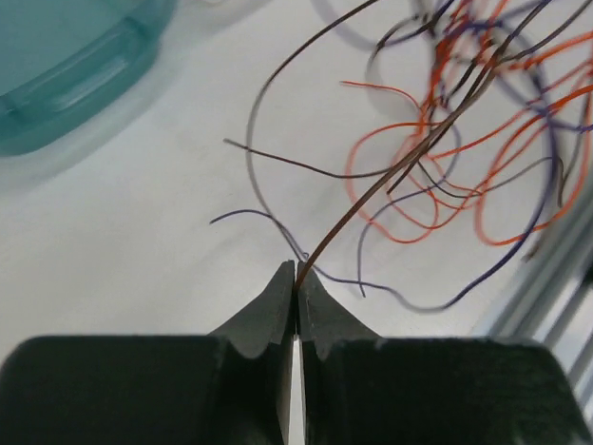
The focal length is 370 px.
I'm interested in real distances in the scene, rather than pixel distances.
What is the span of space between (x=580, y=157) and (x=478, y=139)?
11.0 cm

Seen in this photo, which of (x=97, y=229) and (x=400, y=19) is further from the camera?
(x=400, y=19)

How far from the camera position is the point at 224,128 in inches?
13.23

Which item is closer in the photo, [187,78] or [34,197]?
[34,197]

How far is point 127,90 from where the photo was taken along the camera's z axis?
1.103ft

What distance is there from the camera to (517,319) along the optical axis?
1.027ft

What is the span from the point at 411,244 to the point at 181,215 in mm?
198

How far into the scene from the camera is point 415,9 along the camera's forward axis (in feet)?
1.333

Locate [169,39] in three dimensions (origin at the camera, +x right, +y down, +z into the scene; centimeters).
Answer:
(-12.3, -17.4, 35.3)

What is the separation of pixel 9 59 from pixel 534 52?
526 mm

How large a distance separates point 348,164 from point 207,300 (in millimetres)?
170

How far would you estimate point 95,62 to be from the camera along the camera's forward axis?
25.2cm

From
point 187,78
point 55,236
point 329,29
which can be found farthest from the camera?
point 329,29

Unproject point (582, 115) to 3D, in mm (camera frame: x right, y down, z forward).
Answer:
(299, -112, 389)

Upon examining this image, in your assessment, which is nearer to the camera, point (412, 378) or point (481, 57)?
point (412, 378)

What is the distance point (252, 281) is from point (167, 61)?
222 mm

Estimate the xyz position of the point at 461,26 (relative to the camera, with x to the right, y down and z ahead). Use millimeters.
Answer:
(180, -215, 408)

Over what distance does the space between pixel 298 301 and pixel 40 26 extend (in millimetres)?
395

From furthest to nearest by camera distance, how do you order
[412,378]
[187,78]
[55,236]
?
[187,78]
[55,236]
[412,378]

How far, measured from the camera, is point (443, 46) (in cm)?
39.5

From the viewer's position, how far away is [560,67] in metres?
0.407

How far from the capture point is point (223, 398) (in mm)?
35

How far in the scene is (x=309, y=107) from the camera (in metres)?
0.352
